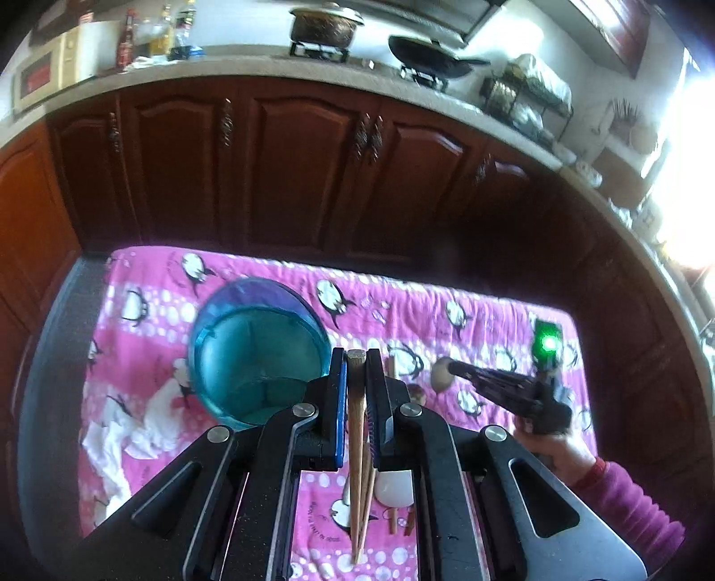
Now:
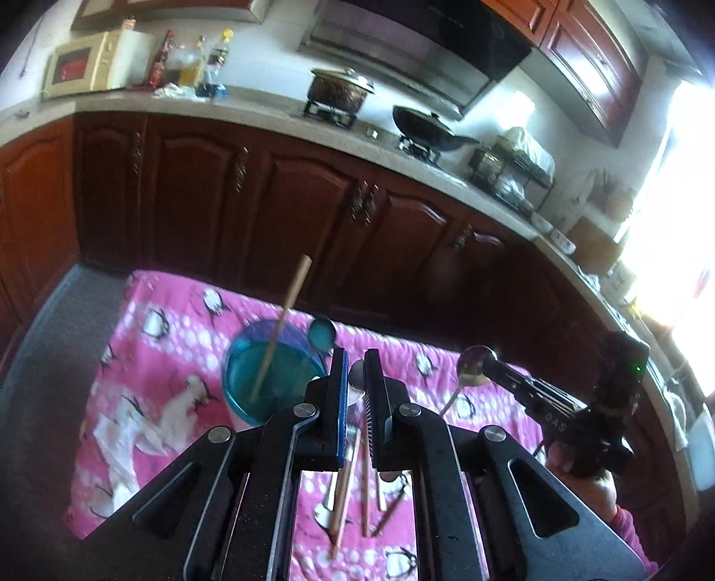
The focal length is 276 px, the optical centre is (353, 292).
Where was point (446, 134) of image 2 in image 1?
[450, 59]
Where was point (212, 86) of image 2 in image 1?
[184, 47]
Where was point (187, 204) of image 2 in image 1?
[177, 170]
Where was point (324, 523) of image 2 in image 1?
[345, 522]
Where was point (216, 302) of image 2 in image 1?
[197, 268]
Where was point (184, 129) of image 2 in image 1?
[159, 95]
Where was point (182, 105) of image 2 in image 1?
[152, 72]
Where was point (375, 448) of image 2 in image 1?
on the gripper
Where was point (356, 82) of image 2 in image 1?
[342, 14]
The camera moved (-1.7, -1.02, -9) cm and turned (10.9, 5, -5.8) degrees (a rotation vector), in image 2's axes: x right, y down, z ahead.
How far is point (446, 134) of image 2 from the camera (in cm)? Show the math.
Same point in image 1: (450, 59)
Lens distortion: too large to triangulate
Depth by eye ≈ 85.9 cm
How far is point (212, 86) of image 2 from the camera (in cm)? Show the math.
Same point in image 1: (184, 47)
Lens distortion: too large to triangulate
Depth by eye ≈ 69.6 cm
